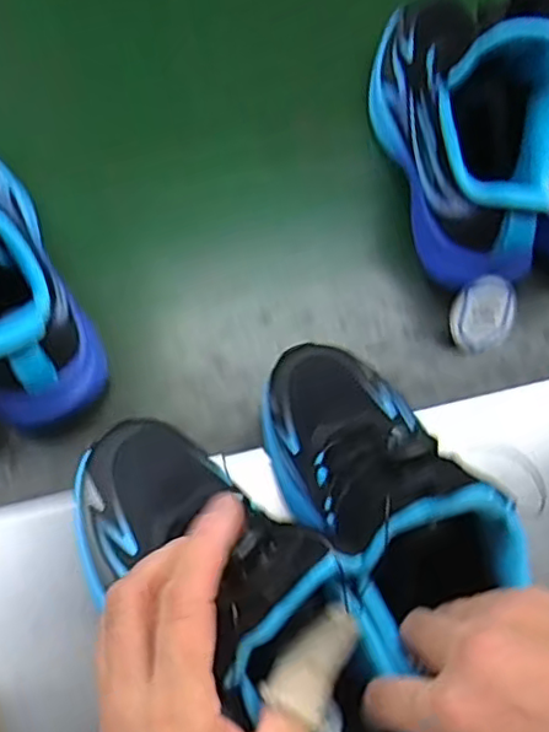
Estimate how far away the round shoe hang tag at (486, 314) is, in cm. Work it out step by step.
Edges: (482, 277), (482, 351)
Actual size ≈ 5.0 cm
Size in the image = 351 - 277 = 74 px
Focal length ≈ 720 px
Depth = focal length · actual size / size in the image = 720 · 5.0 / 74 = 48.6 cm
